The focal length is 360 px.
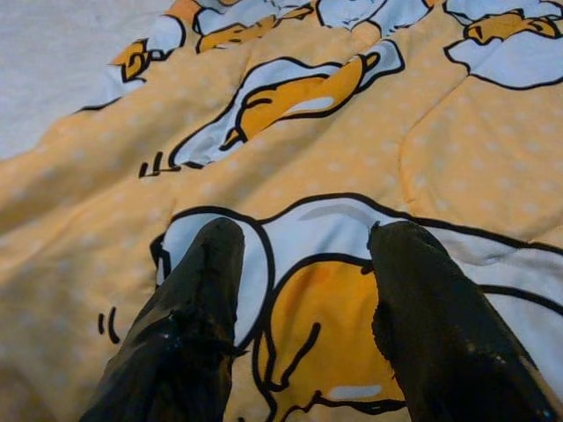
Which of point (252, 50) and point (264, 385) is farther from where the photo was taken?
point (252, 50)

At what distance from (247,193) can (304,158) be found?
0.057 m

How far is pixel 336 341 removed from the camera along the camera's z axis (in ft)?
0.717

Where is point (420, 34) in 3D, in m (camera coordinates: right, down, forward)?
(0.166, -0.205, 0.406)

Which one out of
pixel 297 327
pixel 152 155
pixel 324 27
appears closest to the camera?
pixel 297 327

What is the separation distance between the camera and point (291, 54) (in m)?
0.389

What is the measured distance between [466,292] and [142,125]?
0.307 metres

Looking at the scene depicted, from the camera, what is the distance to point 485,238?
0.234 metres

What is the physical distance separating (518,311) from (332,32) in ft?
1.220

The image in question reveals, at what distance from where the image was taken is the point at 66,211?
289 mm

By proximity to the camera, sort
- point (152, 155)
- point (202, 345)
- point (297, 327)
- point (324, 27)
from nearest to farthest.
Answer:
1. point (202, 345)
2. point (297, 327)
3. point (152, 155)
4. point (324, 27)

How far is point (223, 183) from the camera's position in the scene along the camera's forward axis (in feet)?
0.890

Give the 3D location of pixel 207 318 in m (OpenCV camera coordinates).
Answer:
(-0.013, 0.021, 0.067)

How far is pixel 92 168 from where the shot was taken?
300 mm

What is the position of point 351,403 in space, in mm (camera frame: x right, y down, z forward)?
(46, 122, 221)

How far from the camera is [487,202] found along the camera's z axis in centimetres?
24.5

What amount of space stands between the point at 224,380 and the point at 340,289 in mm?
160

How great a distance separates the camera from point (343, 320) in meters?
0.220

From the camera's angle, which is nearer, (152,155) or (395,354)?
(395,354)

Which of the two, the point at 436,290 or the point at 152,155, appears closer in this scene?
the point at 436,290

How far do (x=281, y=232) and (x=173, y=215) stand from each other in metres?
0.079

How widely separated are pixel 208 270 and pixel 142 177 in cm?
24.5

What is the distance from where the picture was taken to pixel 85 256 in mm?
258
